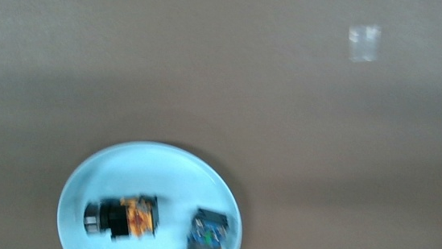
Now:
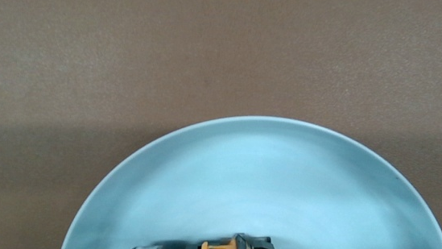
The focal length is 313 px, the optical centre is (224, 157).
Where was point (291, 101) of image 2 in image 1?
[167, 130]
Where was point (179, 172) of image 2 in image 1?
[114, 163]
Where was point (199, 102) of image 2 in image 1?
[122, 130]
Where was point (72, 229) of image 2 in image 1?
[63, 191]
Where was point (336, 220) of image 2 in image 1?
[191, 186]
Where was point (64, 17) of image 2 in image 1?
[50, 87]
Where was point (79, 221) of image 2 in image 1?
[66, 187]
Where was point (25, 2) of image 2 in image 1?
[30, 78]
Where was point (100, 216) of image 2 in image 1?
[76, 184]
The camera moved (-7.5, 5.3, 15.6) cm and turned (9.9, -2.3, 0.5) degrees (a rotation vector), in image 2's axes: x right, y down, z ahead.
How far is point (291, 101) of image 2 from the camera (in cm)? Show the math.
Same point in image 1: (167, 130)
Lens distortion: small
Corrected for the turn = (167, 130) rotated by (-9.9, 2.3, -0.5) degrees = (180, 185)
Shift in x = 180 − 291 = -111 px
Pixels from centre = 180 − 224 = -44 px
Depth = (focal length × move right − pixels from centre × move ahead) ÷ shift = (313 × (-7.5) − (-44) × 15.6) ÷ (-111) = (-2347.5 − (-686.4)) ÷ (-111) = -1661.1 ÷ (-111) = 15.0 cm
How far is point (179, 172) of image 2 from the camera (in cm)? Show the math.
Same point in image 1: (114, 163)
Lens distortion: small
Corrected for the turn = (114, 163) rotated by (-9.9, 2.3, -0.5) degrees = (126, 218)
Shift in x = 126 − 179 = -53 px
Pixels from centre = 126 − 224 = -98 px
Depth = (focal length × move right − pixels from centre × move ahead) ÷ shift = (313 × (-7.5) − (-98) × 15.6) ÷ (-53) = (-2347.5 − (-1528.8)) ÷ (-53) = -818.7 ÷ (-53) = 15.4 cm
